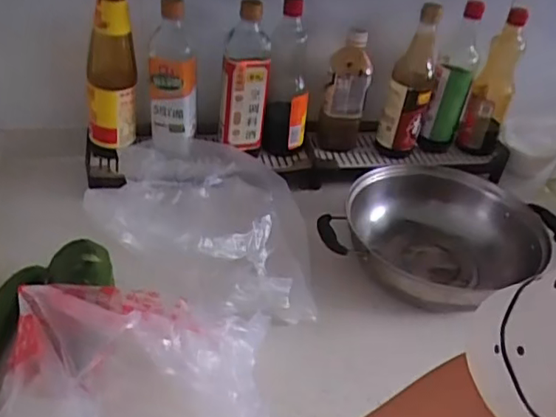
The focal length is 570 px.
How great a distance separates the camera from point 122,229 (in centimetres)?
63.6

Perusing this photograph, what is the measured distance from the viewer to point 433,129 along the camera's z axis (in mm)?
909

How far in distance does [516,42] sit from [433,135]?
0.585ft

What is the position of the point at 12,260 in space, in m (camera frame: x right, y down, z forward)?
(-0.431, 0.085, 0.928)

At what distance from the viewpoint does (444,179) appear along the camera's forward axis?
2.746 feet

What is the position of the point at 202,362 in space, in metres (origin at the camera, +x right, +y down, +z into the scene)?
(-0.073, 0.150, 0.559)

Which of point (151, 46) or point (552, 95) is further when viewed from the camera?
point (552, 95)

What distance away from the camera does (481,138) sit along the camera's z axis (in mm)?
933

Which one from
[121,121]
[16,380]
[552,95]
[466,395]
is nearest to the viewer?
[466,395]

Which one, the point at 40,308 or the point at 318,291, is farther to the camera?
the point at 318,291

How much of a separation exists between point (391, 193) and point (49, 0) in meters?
0.572

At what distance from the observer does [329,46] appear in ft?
2.784

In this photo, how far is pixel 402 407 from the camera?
0.421 m

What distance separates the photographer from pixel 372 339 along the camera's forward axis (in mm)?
686

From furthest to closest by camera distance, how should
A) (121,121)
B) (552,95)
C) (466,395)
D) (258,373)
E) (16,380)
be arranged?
1. (552,95)
2. (121,121)
3. (258,373)
4. (16,380)
5. (466,395)

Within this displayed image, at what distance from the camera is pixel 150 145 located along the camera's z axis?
0.776 m

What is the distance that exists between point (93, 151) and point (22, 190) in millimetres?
135

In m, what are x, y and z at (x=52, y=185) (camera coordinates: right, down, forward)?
(-0.343, -0.035, 0.870)

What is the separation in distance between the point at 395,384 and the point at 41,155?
0.588m

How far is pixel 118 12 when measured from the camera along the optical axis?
736mm

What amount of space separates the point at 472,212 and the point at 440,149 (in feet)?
0.533

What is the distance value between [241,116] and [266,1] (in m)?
0.160

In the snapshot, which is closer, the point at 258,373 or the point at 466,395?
the point at 466,395
